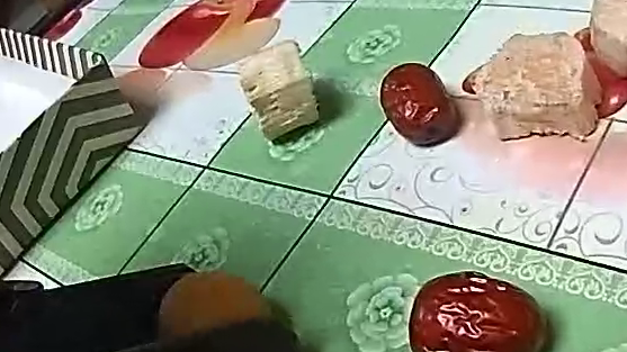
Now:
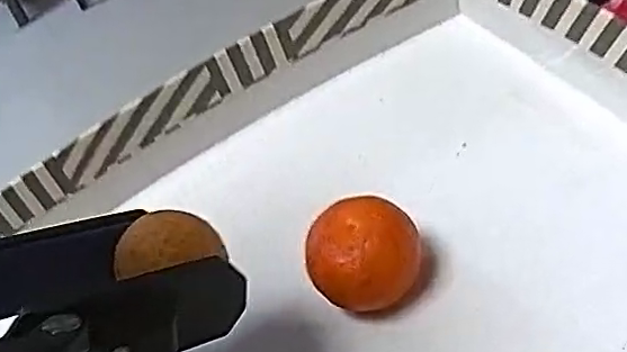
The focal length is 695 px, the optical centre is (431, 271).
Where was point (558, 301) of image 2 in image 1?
out of view
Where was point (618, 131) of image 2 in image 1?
[24, 93]
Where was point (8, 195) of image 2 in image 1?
out of view
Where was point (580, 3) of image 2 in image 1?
out of view
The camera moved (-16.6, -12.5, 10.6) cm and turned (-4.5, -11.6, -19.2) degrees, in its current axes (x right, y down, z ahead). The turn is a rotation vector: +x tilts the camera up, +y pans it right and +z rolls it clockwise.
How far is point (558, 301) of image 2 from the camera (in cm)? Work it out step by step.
In image 1: out of view, so can't triangulate
Depth by eye ≈ 19.1 cm
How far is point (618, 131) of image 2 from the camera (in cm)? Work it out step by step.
In image 1: (24, 93)
Lens distortion: too large to triangulate
Depth by eye ≈ 22.6 cm
